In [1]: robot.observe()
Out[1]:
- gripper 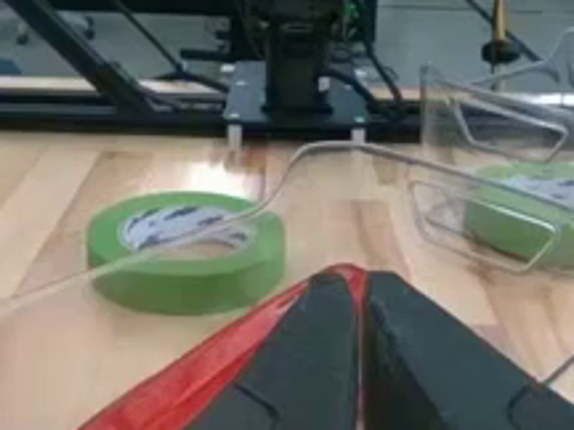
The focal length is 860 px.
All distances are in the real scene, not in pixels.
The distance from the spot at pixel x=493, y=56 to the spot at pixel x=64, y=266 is 97.5 centimeters.
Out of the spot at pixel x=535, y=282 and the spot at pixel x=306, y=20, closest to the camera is the spot at pixel x=535, y=282.
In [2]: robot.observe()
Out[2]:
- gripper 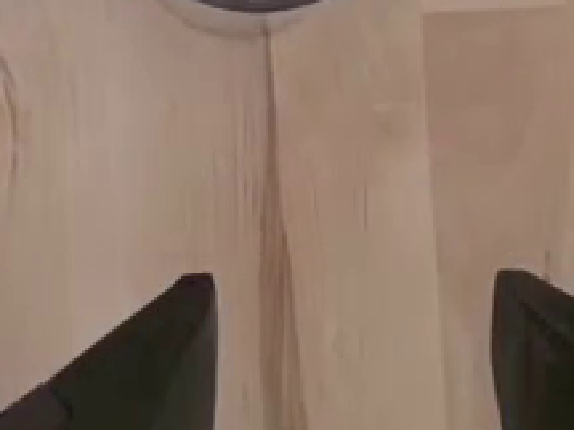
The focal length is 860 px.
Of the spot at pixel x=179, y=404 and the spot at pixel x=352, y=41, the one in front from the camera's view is the spot at pixel x=179, y=404.
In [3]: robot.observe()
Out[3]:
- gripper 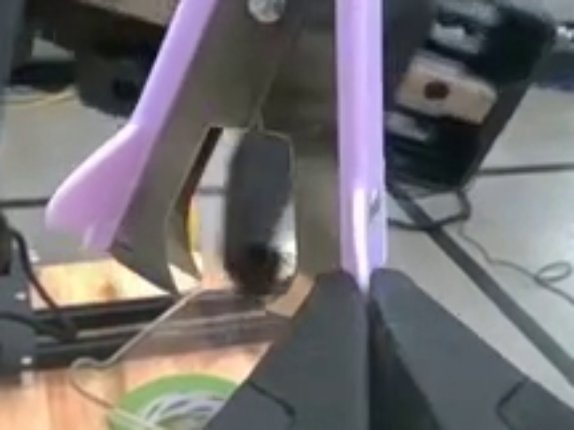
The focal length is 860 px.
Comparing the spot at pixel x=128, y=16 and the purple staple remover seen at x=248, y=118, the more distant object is the spot at pixel x=128, y=16.
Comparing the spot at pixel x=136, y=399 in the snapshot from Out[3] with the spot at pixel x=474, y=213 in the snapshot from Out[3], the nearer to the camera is the spot at pixel x=136, y=399 in the snapshot from Out[3].
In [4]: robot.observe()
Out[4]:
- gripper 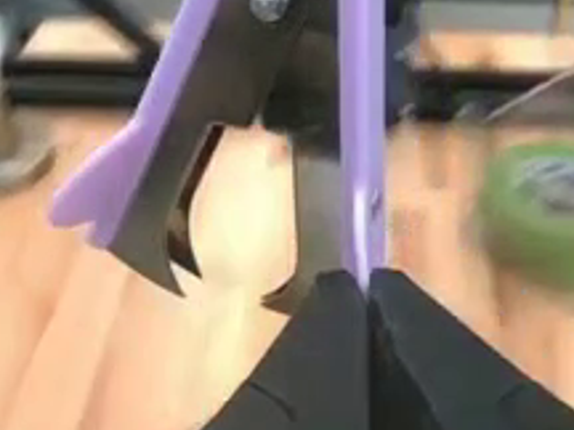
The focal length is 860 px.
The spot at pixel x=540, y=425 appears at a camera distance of 6.7 centimeters.
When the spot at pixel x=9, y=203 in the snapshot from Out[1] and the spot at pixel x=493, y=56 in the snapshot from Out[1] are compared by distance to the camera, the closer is the spot at pixel x=9, y=203 in the snapshot from Out[1].
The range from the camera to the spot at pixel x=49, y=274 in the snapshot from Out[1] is 52.1 centimeters.
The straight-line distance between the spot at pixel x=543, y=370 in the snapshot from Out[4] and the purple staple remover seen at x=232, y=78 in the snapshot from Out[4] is 51.3 centimeters.
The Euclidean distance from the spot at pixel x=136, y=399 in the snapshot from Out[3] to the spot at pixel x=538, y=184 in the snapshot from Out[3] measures 296.4 centimeters.
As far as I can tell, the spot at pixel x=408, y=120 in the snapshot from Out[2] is 26.2 centimeters from the camera.
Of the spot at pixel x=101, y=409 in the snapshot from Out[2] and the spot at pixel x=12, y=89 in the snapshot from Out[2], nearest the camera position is the spot at pixel x=101, y=409 in the snapshot from Out[2].
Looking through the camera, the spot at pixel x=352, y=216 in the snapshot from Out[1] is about 61.6 centimeters away.
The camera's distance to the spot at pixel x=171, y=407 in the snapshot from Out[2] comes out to 7.5 centimeters.
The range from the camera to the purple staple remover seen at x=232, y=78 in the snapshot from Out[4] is 13.2 centimeters.
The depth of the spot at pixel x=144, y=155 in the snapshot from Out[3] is 12.1 centimeters.
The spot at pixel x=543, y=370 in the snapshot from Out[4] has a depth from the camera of 59.4 centimeters.
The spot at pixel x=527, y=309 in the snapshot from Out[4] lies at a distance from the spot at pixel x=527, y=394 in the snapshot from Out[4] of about 58.8 centimeters.
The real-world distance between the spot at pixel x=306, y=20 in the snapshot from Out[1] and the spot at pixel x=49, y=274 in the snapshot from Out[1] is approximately 32.8 centimeters.
